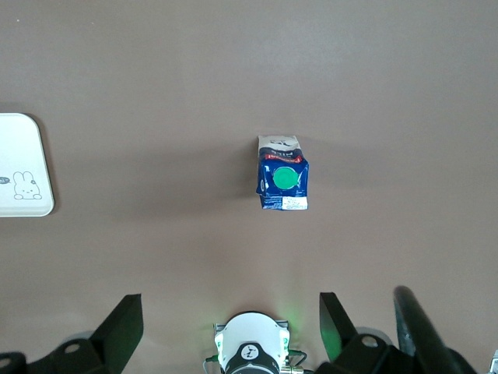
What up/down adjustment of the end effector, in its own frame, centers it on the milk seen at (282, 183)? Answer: 35 mm up
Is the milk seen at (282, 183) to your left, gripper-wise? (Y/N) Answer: N
